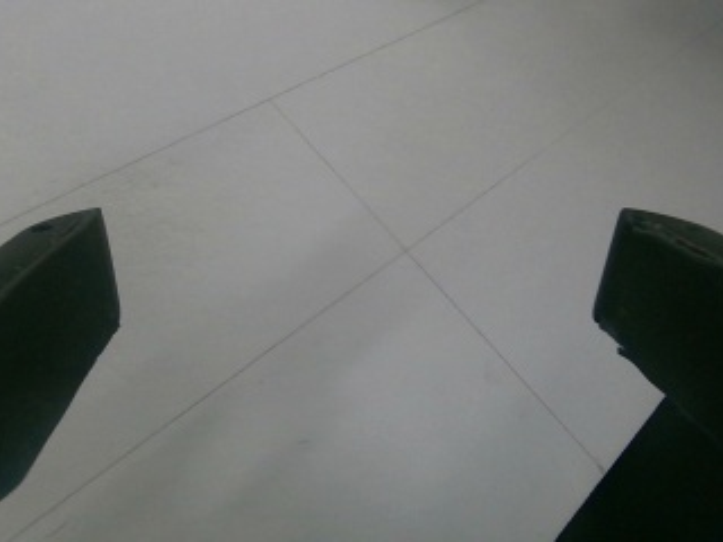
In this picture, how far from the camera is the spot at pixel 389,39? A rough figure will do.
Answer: 25 cm
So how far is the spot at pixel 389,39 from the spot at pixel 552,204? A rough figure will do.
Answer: 12 cm
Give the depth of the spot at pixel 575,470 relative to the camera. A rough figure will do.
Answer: 18 cm
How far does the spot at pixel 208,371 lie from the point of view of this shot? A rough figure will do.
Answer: 16 cm
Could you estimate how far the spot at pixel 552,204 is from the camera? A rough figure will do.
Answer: 23 cm
